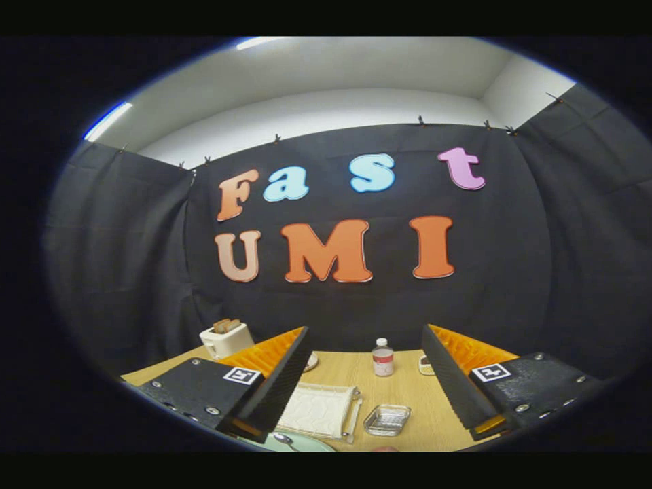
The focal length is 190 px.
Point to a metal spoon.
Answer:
[284,439]

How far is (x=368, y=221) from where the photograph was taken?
0.709m

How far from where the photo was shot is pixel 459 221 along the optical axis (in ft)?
2.024

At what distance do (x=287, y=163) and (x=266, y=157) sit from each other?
13.2 centimetres

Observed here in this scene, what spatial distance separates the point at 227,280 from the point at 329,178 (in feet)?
2.286

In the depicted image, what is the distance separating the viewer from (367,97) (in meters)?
0.841

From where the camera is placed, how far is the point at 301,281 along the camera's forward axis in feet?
2.554

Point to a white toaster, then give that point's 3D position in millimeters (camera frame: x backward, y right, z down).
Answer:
(226, 338), at (-618, -402, 356)

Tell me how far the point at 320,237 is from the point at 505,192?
848 mm

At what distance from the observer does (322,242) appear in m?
0.757

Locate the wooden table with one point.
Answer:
[418, 414]

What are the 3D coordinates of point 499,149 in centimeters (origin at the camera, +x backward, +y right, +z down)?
(-53.6, 78.0, -46.7)

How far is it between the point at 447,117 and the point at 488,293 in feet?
3.093

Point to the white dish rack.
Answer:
[320,409]

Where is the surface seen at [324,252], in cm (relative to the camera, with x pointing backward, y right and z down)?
(-75.0, -0.4, 3.3)

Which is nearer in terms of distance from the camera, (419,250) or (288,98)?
(419,250)

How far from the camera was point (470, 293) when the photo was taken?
602 mm

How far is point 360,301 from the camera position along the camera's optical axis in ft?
2.353

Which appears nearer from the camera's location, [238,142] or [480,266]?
[480,266]

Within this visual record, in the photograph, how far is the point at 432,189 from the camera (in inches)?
25.39

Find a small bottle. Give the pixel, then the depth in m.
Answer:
[383, 358], 0.529 m

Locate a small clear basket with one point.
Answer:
(386,419)
